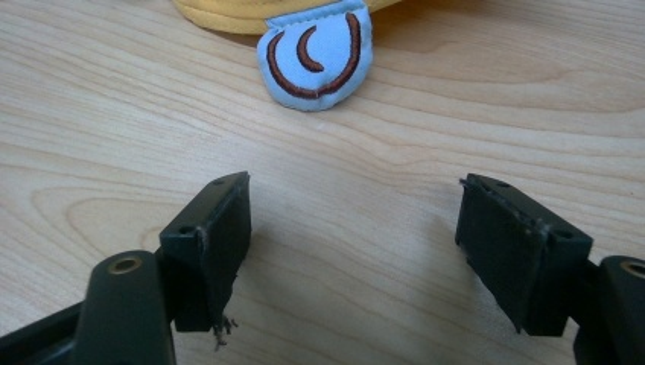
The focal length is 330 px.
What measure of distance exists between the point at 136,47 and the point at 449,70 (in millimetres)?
142

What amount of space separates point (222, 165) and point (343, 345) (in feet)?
0.237

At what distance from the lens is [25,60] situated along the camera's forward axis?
0.486 feet

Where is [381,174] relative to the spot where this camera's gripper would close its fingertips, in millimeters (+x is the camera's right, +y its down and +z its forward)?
(12, -9, 5)

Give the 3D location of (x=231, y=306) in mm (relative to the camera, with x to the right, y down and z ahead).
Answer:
(-26, 36, 96)

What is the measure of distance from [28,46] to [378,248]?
0.595 ft

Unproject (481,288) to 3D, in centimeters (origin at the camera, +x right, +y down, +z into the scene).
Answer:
(4.8, 3.2, 9.9)

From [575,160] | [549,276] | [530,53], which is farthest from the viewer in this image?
[530,53]

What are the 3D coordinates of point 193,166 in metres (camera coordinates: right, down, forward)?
(-0.046, -0.006, 0.120)

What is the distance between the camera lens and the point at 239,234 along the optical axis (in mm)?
83

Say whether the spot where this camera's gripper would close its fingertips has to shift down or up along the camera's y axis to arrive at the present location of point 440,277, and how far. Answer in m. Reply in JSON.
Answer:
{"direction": "down", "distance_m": 0.023}

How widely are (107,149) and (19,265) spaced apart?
0.046 meters

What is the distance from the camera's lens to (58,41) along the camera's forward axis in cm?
15.4

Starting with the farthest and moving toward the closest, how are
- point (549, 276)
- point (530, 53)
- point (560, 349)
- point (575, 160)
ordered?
point (530, 53) > point (575, 160) > point (560, 349) > point (549, 276)

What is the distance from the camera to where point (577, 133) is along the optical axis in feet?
0.416

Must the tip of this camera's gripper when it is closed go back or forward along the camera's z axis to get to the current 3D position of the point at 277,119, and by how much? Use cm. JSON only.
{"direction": "forward", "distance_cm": 1.8}

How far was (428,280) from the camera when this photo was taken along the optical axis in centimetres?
10.0

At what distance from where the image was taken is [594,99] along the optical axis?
13.5 centimetres

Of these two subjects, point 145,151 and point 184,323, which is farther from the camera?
point 145,151

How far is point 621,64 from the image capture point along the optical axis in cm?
14.5

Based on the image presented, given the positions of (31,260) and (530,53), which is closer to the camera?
(31,260)

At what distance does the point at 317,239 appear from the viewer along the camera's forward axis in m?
0.106

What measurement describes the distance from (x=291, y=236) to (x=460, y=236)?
54 mm

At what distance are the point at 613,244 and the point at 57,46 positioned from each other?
0.237m

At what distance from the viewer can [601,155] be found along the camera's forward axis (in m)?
0.122

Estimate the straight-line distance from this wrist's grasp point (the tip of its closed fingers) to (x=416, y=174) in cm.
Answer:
2.7
